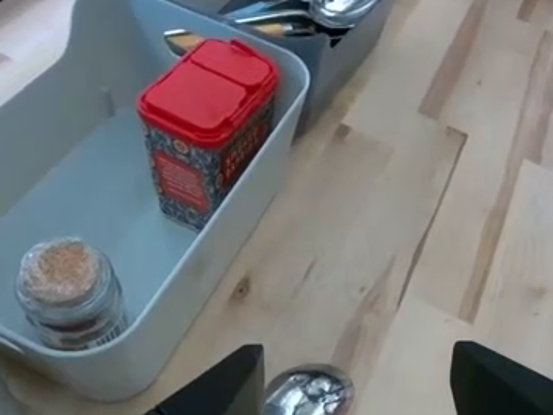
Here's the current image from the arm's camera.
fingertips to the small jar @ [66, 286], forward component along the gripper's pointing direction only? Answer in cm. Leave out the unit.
9.0
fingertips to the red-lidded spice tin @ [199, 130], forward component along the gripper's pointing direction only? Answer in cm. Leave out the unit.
13.8
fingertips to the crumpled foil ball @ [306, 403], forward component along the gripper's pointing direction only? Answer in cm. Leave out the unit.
11.7
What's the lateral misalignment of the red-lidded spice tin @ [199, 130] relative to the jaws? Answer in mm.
62 left
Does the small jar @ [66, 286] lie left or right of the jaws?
left
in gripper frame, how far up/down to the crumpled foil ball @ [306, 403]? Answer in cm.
9.0 down
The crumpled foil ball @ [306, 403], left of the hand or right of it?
left
